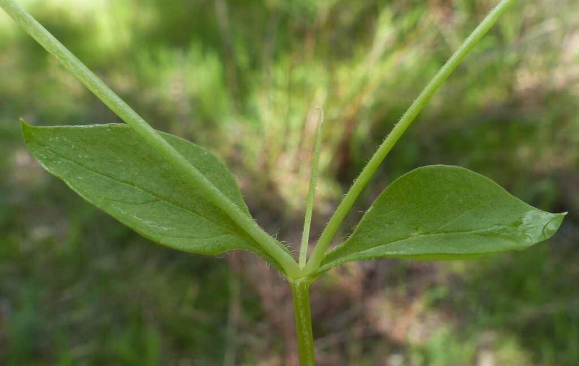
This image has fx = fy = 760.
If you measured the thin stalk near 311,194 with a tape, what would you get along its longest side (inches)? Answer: 0.4 inches
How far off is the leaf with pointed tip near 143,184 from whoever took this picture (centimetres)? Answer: 5.2 centimetres
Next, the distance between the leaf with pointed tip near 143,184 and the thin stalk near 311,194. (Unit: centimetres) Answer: 1.2 centimetres
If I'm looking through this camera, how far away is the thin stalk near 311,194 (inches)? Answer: 2.2 inches
